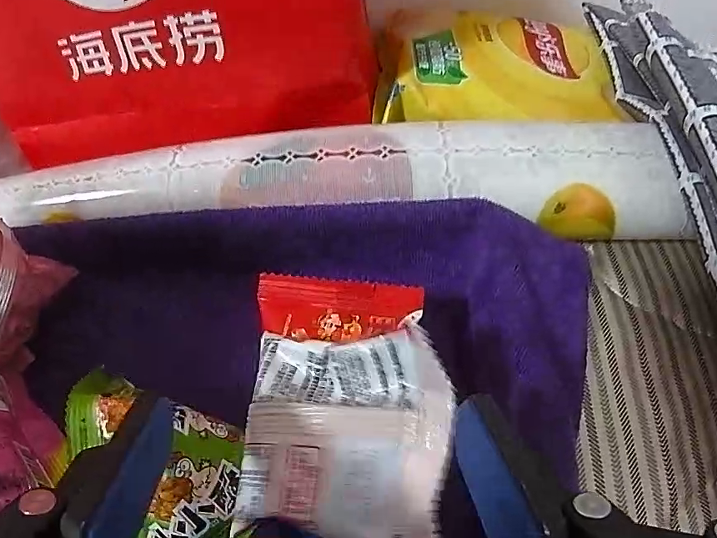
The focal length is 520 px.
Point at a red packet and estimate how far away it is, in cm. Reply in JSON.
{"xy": [338, 311], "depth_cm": 16.7}
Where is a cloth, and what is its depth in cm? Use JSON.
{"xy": [179, 286], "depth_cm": 22.7}
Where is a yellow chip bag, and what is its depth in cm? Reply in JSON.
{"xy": [496, 69], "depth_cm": 25.1}
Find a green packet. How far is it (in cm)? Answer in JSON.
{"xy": [188, 495], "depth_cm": 13.8}
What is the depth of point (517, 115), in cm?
23.5
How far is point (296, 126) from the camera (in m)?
0.25
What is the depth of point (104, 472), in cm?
7.9
